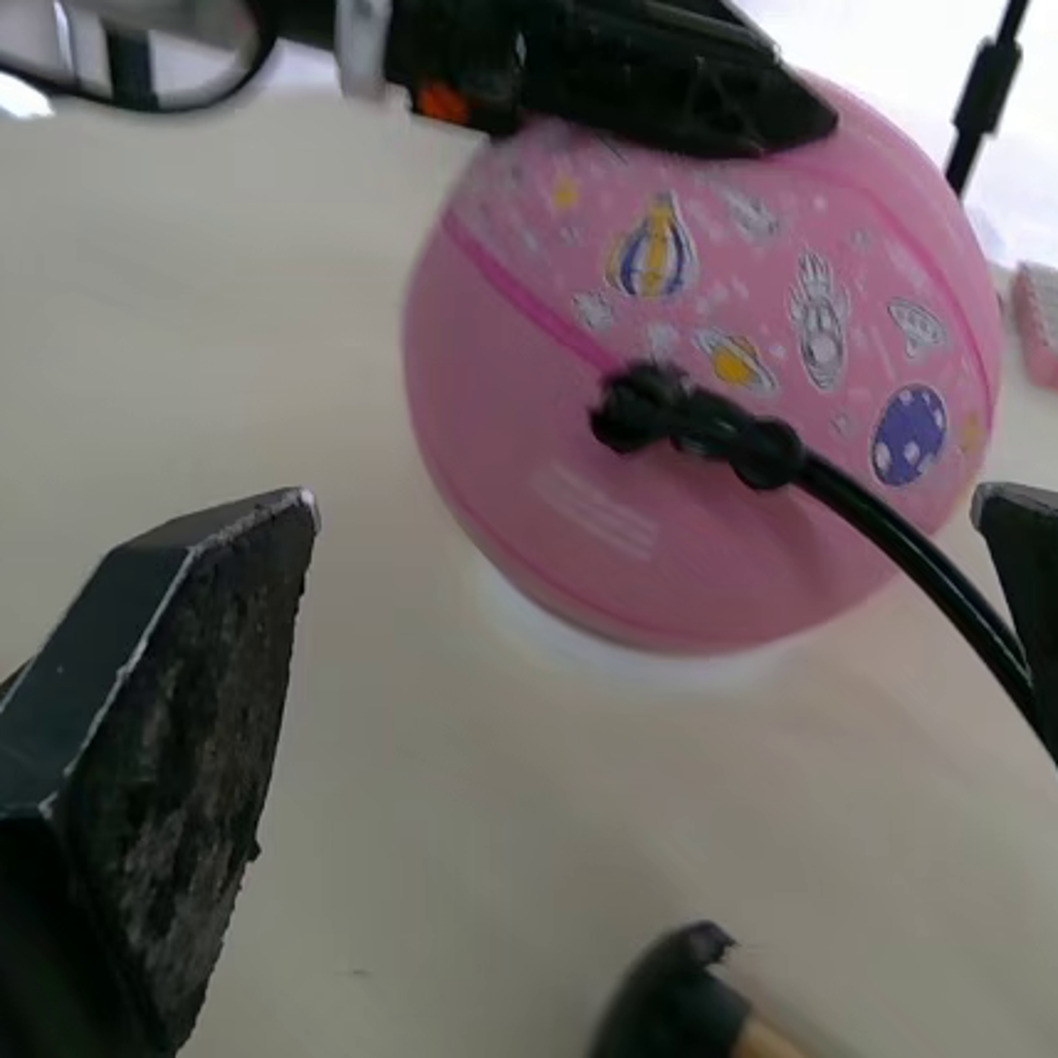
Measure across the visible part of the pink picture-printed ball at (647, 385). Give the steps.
Actual size ≈ 14.7 cm
Endpoints: (411, 417), (999, 338)
Apparent size = √((999 − 411)² + (417 − 338)²) = 593 px
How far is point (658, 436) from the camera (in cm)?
18.3
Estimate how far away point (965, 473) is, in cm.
24.2
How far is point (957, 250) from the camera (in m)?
0.23
